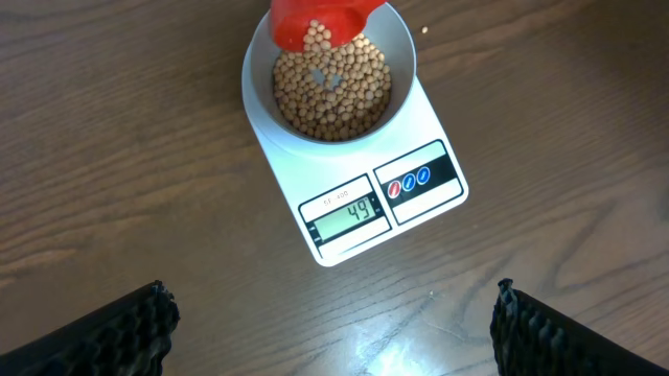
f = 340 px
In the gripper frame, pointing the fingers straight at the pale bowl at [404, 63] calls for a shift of 50 mm right and 45 mm up.
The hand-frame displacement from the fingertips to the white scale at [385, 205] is 42 mm right, 73 mm down and 192 mm forward.
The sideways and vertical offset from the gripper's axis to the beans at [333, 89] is 3 mm left and 24 mm up.
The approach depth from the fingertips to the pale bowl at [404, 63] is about 199 mm.
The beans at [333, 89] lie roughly 211 mm from the fingertips.
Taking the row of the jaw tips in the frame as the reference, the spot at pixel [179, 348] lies below it.
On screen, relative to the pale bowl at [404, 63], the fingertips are lower.
